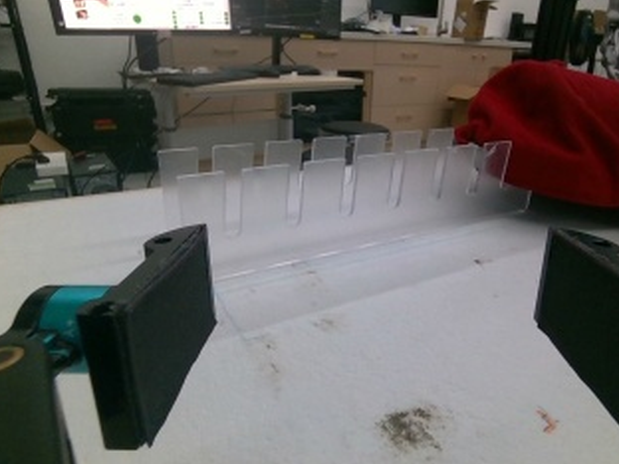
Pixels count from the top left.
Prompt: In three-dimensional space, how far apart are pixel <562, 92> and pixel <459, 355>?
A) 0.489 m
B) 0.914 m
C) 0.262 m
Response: C)

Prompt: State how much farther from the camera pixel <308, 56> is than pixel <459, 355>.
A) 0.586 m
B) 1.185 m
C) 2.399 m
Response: C)

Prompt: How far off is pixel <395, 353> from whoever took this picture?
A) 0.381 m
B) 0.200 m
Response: B)

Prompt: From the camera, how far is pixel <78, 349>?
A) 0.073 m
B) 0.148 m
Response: A)

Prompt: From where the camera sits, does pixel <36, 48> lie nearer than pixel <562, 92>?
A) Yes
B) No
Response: B)

